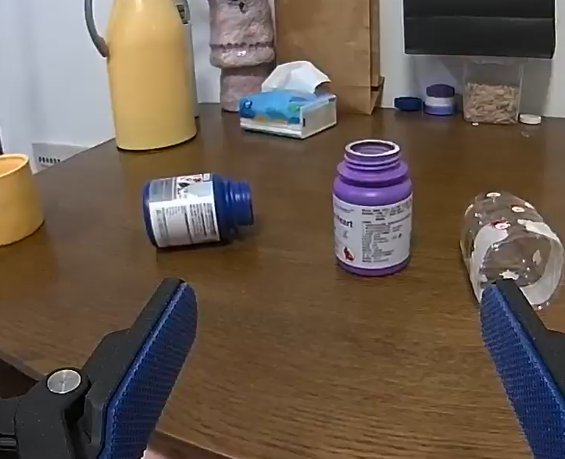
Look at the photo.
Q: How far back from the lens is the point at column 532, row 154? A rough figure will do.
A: 61 centimeters
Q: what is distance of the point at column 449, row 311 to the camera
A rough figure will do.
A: 33 centimeters
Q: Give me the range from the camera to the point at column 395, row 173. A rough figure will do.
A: 35 centimeters
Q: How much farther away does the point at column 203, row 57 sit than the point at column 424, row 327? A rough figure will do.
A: 68 centimeters
